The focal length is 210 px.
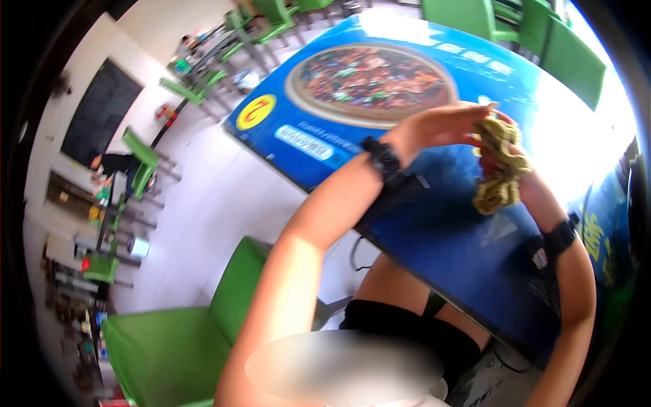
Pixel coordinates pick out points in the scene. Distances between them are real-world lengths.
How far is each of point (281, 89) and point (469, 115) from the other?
1.557 ft

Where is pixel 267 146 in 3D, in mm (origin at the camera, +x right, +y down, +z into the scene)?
(-130, -137, 432)

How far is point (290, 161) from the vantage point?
1.293ft

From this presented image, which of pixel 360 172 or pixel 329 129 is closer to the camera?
pixel 360 172

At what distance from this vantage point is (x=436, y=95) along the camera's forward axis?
1.090 feet

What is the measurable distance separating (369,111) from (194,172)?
2035mm

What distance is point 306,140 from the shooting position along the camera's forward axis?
394 mm

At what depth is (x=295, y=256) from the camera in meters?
0.246

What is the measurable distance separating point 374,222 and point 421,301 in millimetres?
325

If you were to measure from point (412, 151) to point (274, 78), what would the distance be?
50.7 cm

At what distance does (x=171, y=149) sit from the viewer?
218.1 centimetres

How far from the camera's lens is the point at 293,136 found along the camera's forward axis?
0.409 meters

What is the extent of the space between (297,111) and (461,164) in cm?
35.6

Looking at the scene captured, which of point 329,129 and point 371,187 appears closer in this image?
point 371,187

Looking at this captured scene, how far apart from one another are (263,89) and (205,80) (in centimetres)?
199.4

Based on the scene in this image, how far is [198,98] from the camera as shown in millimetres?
1622

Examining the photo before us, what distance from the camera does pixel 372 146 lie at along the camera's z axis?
25.5cm

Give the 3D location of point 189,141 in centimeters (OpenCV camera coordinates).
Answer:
(-165.0, -80.9, 202.4)

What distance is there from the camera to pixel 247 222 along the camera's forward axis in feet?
5.081

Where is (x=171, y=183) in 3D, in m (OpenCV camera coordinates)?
(-1.871, -0.306, 1.999)
